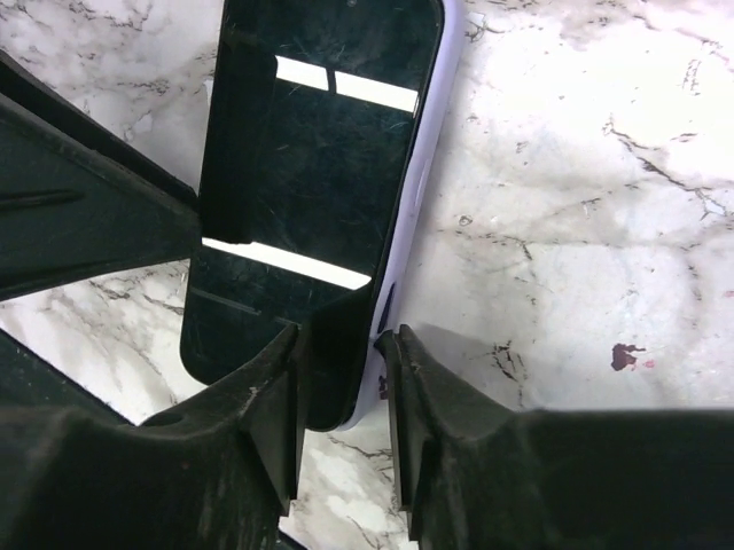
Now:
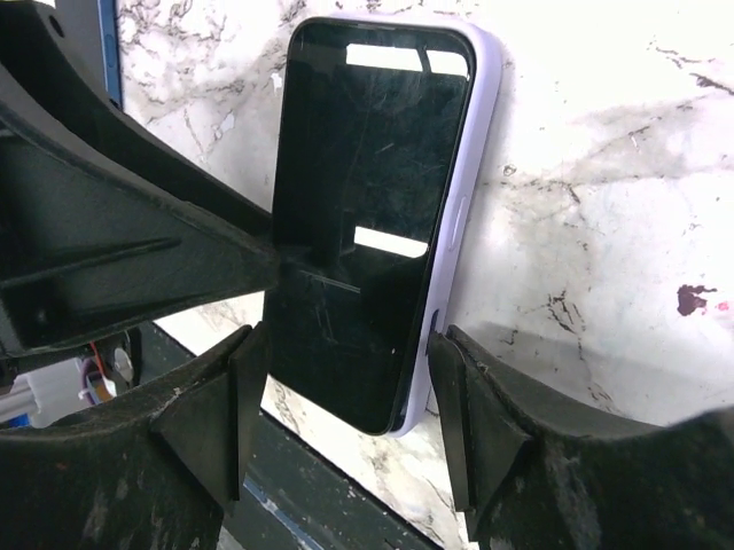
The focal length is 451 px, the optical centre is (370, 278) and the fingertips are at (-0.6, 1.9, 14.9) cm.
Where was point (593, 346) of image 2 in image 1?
[533, 394]
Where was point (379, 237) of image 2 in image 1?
[317, 266]
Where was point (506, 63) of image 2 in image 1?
[471, 117]
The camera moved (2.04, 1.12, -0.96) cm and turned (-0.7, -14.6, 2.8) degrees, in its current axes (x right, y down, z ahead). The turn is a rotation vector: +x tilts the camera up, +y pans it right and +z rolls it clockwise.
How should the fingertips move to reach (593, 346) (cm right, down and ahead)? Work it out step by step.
Match in image 1: (533, 394)
Lens distortion: small
Without the rotation = (533, 394) rotated by (0.7, 14.6, -2.8) degrees = (685, 392)
Disparity in x = 685 - 593 = 92 px
Pixels from centre = 685 - 370 = 315 px
Depth = (focal length * move right - pixels from centre * move ahead) / disparity = (451 * 2.04 - 315 * (-0.96)) / 92 = (920.04 - (-302.4)) / 92 = 1222.44 / 92 = 13.3 cm
Right of the camera = (x - centre x) * depth / focal length = (593 - 370) * 13.3 / 451 = 6.6 cm
Down from the camera = (y - centre y) * depth / focal length = (346 - 278) * 13.3 / 451 = 2.0 cm
From the fingertips = (right, down, depth) - fingertips = (6.6, 2.0, 13.3) - (-0.6, 1.9, 14.9) = (7.2, 0.1, -1.6) cm
Would the fingertips close on that exact spot? no
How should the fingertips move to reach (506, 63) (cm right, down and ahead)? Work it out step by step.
Match in image 1: (471, 117)
Lens distortion: small
Without the rotation = (471, 117) rotated by (0.7, 14.6, -2.8) degrees = (593, 87)
Disparity in x = 593 - 506 = 87 px
Pixels from centre = 593 - 370 = 223 px
Depth = (focal length * move right - pixels from centre * move ahead) / disparity = (451 * 2.04 - 223 * (-0.96)) / 87 = (920.04 - (-214.08)) / 87 = 1134.12 / 87 = 13.0 cm
Right of the camera = (x - centre x) * depth / focal length = (506 - 370) * 13.0 / 451 = 3.9 cm
Down from the camera = (y - centre y) * depth / focal length = (63 - 278) * 13.0 / 451 = -6.2 cm
From the fingertips = (right, down, depth) - fingertips = (3.9, -6.2, 13.0) - (-0.6, 1.9, 14.9) = (4.5, -8.1, -1.9) cm
Would the fingertips close on that exact spot? no
